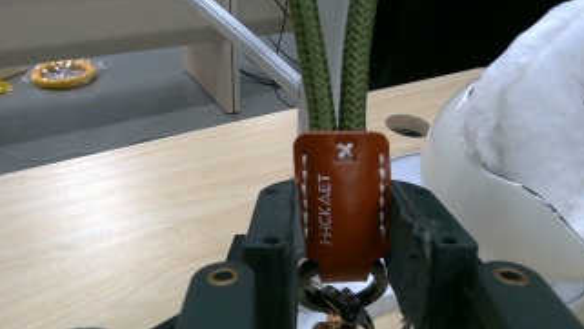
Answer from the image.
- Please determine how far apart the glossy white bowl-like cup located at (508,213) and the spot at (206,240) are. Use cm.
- about 18.4cm
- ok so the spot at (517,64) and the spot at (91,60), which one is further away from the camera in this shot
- the spot at (91,60)
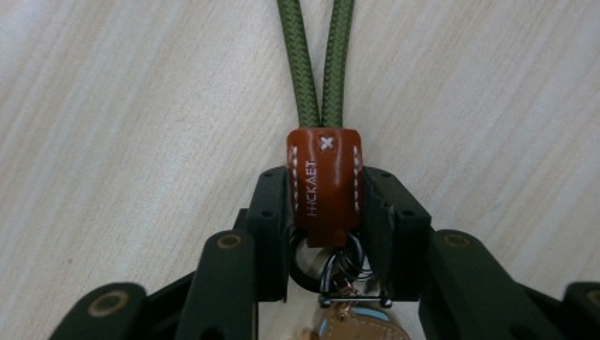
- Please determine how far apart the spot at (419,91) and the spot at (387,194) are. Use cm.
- about 4.8cm
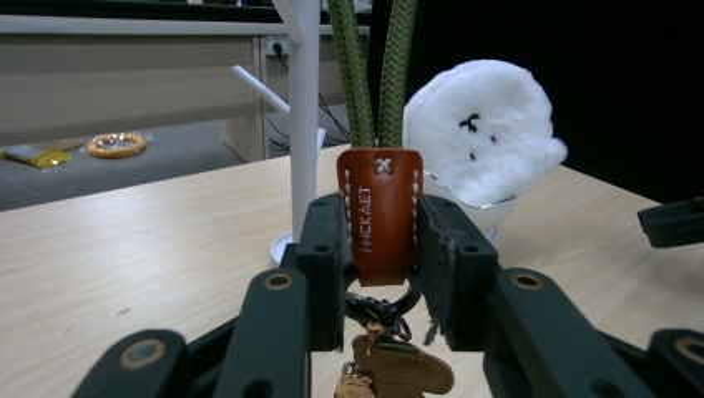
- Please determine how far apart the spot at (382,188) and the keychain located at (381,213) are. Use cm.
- about 0.7cm
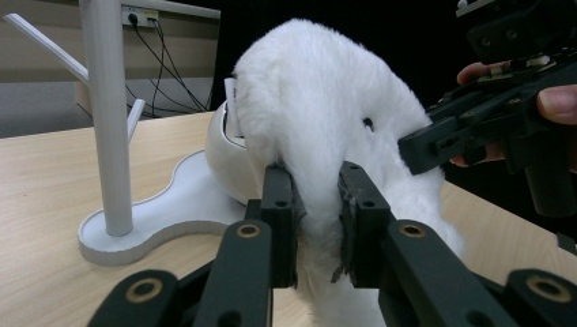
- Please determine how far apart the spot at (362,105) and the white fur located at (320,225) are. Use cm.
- about 7.5cm
